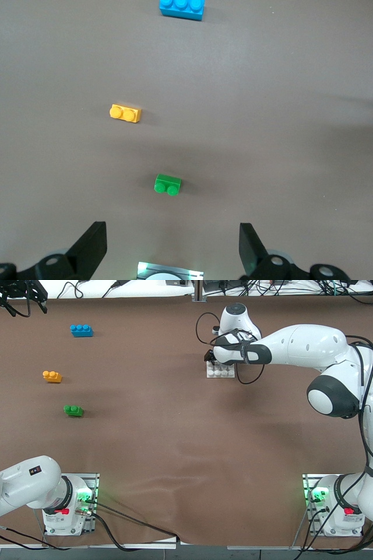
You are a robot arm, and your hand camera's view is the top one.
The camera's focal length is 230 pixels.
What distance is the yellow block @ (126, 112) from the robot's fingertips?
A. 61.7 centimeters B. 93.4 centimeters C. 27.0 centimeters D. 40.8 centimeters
D.
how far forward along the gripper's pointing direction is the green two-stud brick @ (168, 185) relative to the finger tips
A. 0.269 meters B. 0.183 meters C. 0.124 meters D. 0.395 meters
D.
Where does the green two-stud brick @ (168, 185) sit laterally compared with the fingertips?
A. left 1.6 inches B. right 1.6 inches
A.
